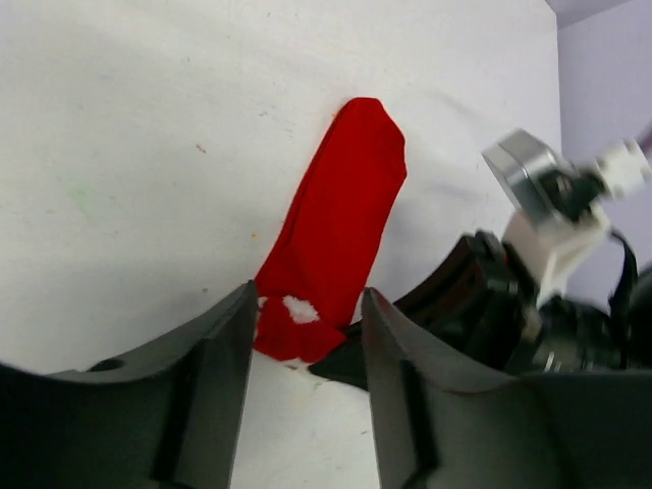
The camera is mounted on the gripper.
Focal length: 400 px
**Question:** How far is pixel (437, 351) from me, looking through this camera in cm? Digits only.
**Answer:** 8.7

**Question:** How far is pixel (299, 162) from me, looking through this camera in cm? Digits only.
**Answer:** 25.9

**Question:** How far is pixel (361, 70) from me, looking through this camera in cm? Digits only.
**Answer:** 30.4

**Question:** How far is pixel (238, 52) from me, looking through this camera in cm? Digits only.
**Answer:** 23.2

**Question:** How far is pixel (232, 93) from me, looking through this camera in cm? Digits only.
**Answer:** 22.8

**Question:** How far is pixel (455, 26) from me, looking through this camera in cm? Digits only.
**Answer:** 40.5

**Question:** From the camera, how far is pixel (40, 49) in cm? Digits only.
**Answer:** 16.6

**Question:** I need the actual distance from pixel (455, 26) to pixel (232, 93), not the on-screen one. Give it in cm. Digits only.
**Answer:** 29.3

